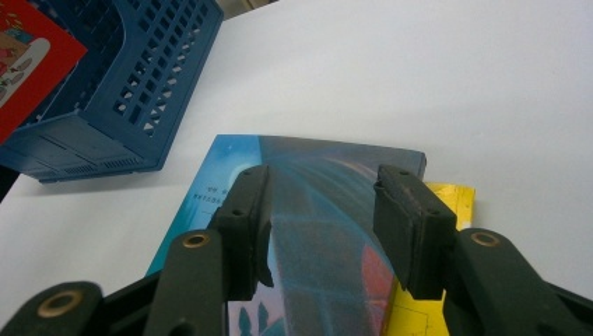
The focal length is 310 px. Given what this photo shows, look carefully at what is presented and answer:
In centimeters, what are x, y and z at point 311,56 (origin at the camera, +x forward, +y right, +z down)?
(30.5, 1.5, -11.2)

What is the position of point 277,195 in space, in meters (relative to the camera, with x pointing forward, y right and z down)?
(0.193, -0.012, 0.017)

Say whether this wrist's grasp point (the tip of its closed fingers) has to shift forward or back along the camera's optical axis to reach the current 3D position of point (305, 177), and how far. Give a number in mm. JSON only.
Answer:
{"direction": "forward", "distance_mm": 78}

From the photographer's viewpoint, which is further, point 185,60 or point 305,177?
point 185,60

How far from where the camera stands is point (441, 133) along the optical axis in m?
0.204

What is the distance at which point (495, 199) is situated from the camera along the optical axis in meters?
0.171

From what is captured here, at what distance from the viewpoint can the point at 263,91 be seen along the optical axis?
310 millimetres

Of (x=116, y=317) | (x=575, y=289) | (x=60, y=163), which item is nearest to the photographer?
(x=116, y=317)

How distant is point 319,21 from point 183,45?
6.69 inches

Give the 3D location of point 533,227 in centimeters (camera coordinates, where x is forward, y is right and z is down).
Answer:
(15.7, 12.3, 3.1)

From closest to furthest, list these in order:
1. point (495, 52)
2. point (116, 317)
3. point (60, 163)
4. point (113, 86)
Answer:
point (116, 317)
point (495, 52)
point (113, 86)
point (60, 163)

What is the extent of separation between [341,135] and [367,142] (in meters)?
0.022

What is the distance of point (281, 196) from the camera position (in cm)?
19.1

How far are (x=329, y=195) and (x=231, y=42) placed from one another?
0.295 m

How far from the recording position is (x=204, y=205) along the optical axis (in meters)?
0.222

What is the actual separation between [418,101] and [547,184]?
96 millimetres

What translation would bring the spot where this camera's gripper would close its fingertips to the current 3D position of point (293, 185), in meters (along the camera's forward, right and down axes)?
(0.079, -0.011, 0.004)

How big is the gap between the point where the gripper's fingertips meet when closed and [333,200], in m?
0.065

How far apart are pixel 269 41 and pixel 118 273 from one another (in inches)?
11.30

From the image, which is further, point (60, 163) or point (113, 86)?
point (60, 163)

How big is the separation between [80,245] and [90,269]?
4.2cm

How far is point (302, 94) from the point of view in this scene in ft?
0.929

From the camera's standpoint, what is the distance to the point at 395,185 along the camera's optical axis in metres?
0.087

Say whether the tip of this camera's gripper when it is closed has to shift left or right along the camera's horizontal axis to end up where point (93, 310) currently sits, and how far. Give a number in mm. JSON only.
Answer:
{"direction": "left", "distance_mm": 43}

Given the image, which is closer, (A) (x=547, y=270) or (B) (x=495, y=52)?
(A) (x=547, y=270)

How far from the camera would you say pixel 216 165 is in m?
0.237

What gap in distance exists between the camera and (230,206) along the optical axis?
0.078 metres
